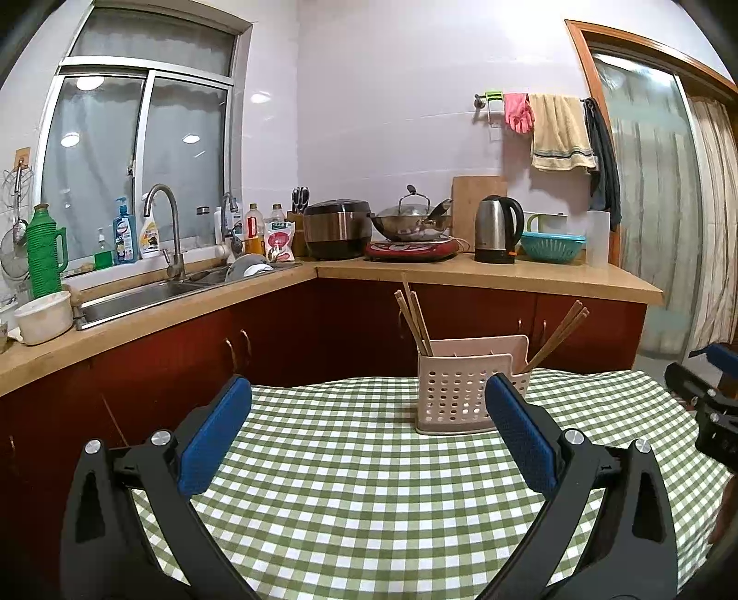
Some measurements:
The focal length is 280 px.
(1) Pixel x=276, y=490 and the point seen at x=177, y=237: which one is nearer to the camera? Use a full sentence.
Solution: From the camera's viewpoint, the closer of pixel x=276, y=490 and the point seen at x=177, y=237 is pixel x=276, y=490.
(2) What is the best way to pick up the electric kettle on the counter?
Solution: Hold its black handle and keep it upright
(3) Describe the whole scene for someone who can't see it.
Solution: This is a kitchen corner with dark red cabinets under a light wooden counter, with a sink below a window and cookware along the back wall. In front is a table with a green and white checked cloth, holding a plastic basket with chopsticks in it. Two dark gripper fingers with blue pads reach in from the bottom of the view.
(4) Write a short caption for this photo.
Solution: Gripper facing a home kitchen corner
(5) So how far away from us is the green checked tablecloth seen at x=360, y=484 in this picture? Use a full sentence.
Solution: The range from the camera to the green checked tablecloth seen at x=360, y=484 is 32.5 cm.
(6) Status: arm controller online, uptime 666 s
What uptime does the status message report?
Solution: 666 s
